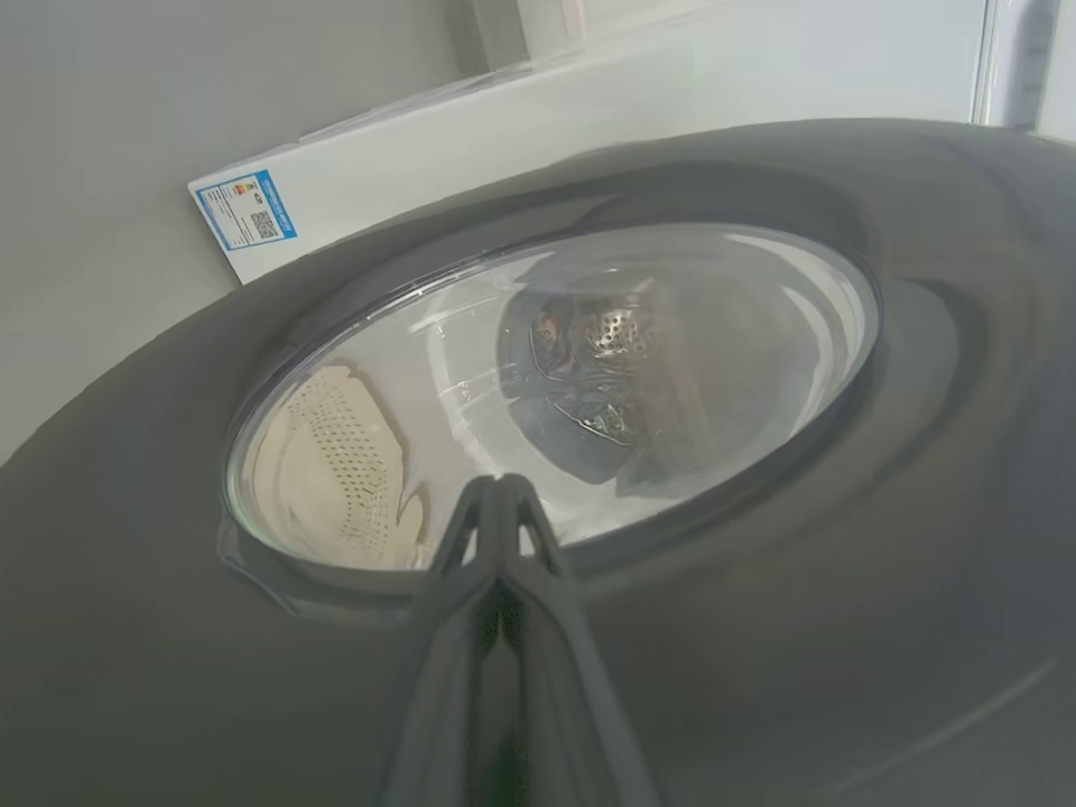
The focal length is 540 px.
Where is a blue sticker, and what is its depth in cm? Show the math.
Location: (242, 210)
Endpoints: (234, 178), (253, 245)
Size in pixels = √((253 - 234)² + (245 - 178)²) = 70 px
Physical size ≈ 6.9 cm
Depth = focal length · physical size / size in pixels = 540 · 6.9 / 70 = 53.2 cm
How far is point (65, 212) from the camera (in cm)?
48.7
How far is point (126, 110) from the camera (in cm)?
54.1
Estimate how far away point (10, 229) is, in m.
0.447
